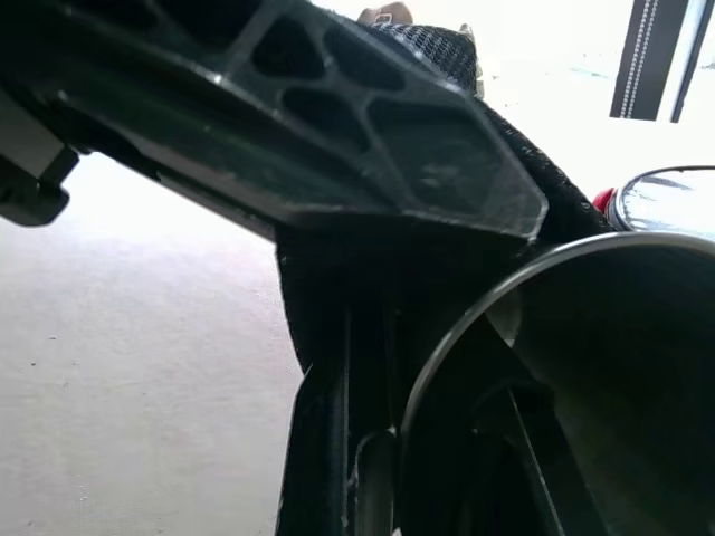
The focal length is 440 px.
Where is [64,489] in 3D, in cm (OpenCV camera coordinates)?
(-9.5, 7.4, 14.3)

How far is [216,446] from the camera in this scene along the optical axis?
154 mm

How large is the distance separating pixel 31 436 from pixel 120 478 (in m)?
0.048

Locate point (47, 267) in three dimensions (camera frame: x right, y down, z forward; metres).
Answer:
(-0.195, 0.001, 0.278)

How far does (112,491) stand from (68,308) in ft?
0.433

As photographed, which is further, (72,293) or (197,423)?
(72,293)

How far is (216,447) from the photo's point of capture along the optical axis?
0.153 metres

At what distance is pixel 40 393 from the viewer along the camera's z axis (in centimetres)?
18.3

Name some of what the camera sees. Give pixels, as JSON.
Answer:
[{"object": "pouch", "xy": [447, 49]}]

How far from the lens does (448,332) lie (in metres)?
0.062

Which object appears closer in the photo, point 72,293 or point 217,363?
point 217,363

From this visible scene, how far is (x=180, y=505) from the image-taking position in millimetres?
135

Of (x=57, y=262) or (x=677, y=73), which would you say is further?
(x=677, y=73)

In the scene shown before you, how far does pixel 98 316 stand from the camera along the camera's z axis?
22.9cm

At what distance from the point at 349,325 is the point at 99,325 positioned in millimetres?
202

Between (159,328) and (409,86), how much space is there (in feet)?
0.637

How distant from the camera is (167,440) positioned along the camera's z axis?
6.21 inches

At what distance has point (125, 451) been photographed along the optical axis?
15.5cm
